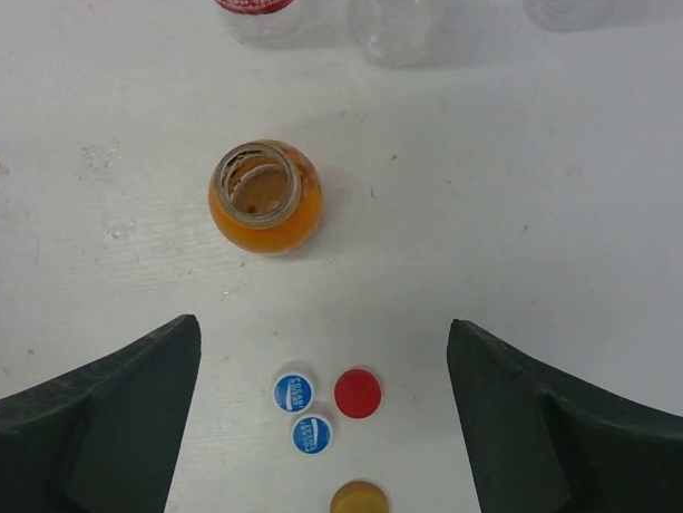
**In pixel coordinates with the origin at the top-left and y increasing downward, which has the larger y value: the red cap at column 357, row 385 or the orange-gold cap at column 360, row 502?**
the orange-gold cap

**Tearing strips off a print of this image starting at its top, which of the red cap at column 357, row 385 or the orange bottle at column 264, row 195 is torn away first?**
the orange bottle

